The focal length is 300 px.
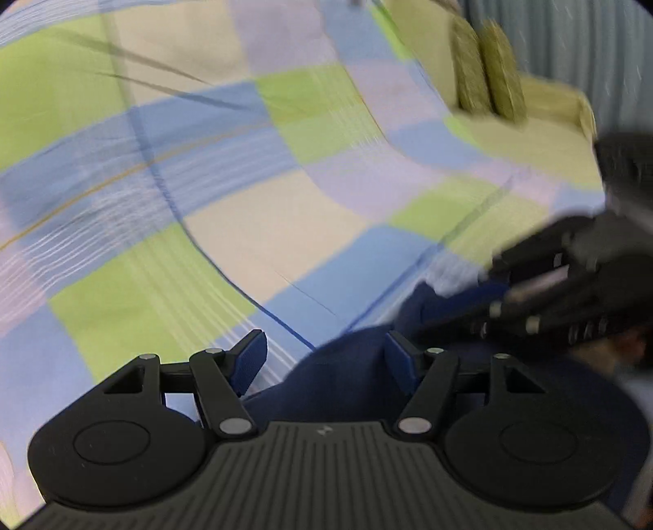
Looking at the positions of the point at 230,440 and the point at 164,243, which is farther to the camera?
the point at 164,243

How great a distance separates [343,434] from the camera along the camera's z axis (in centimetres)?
5.7

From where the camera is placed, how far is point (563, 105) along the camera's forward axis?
0.80m

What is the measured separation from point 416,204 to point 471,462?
12.10 inches

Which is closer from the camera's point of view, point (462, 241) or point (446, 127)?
point (462, 241)

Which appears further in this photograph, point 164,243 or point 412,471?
point 164,243

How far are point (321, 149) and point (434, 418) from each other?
1.270 feet

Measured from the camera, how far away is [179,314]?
0.25 m

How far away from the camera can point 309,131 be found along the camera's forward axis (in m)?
0.39

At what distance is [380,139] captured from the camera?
437 millimetres

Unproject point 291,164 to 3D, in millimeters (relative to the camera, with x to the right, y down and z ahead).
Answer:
(-43, -127, 371)

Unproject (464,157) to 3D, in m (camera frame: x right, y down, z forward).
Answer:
(0.207, -0.159, 0.400)

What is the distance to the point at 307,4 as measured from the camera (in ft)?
1.20

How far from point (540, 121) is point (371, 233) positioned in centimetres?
94.2

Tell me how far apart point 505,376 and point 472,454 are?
35mm

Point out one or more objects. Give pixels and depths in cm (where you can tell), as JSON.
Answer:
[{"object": "grey curtain", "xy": [571, 41]}, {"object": "navy garment", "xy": [347, 379]}, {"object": "checked bedsheet", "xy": [265, 228], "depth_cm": 31.7}]

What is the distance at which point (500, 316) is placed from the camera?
0.430 feet

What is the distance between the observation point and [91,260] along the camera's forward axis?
23.0 cm
